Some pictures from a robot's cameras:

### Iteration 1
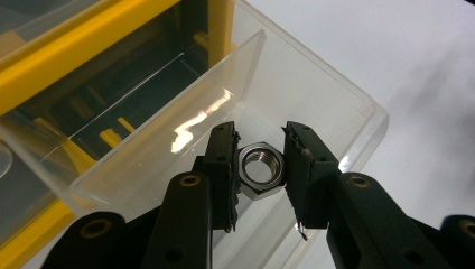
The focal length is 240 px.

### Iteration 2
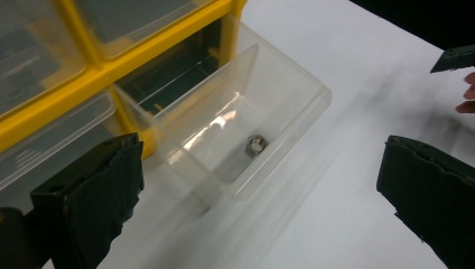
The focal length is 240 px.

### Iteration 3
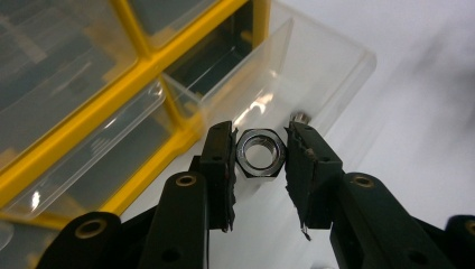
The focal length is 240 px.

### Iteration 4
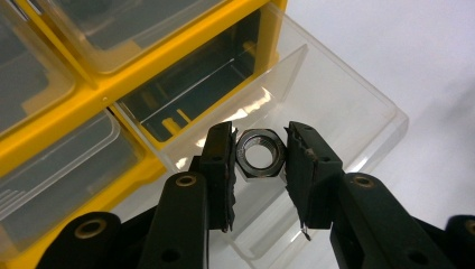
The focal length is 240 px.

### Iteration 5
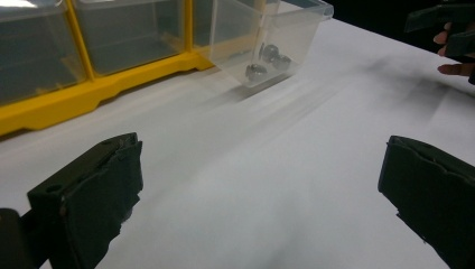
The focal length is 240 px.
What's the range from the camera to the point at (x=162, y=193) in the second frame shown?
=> 9.2in
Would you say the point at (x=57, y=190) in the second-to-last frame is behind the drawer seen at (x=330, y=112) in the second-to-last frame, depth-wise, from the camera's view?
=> No
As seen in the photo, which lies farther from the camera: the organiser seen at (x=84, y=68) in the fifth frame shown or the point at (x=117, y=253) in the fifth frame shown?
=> The organiser seen at (x=84, y=68) in the fifth frame shown
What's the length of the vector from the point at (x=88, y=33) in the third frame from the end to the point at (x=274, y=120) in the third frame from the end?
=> 7.5in
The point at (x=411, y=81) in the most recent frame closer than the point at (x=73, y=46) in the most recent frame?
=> No
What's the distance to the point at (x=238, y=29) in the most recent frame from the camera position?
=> 9.7in
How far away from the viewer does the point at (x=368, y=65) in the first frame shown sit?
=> 10.0in
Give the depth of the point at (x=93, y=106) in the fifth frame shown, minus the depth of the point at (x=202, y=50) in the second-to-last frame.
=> 1.3in
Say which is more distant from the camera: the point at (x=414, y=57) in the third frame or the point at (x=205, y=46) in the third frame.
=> The point at (x=414, y=57) in the third frame
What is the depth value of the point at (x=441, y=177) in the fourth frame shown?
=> 8.7in
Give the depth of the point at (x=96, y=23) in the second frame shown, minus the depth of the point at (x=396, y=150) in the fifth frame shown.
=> 2.0in
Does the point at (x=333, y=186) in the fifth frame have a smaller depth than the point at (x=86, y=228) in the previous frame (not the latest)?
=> No
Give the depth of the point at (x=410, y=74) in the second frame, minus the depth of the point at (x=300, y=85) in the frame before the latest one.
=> 6.8in
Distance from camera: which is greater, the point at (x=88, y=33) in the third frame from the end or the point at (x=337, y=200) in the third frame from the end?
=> The point at (x=88, y=33) in the third frame from the end
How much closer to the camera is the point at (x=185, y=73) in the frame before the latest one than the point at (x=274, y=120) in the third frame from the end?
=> 2.3in
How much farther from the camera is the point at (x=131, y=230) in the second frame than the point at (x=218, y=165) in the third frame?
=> 5.6in
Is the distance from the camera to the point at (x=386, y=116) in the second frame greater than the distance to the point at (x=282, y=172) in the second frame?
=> Yes
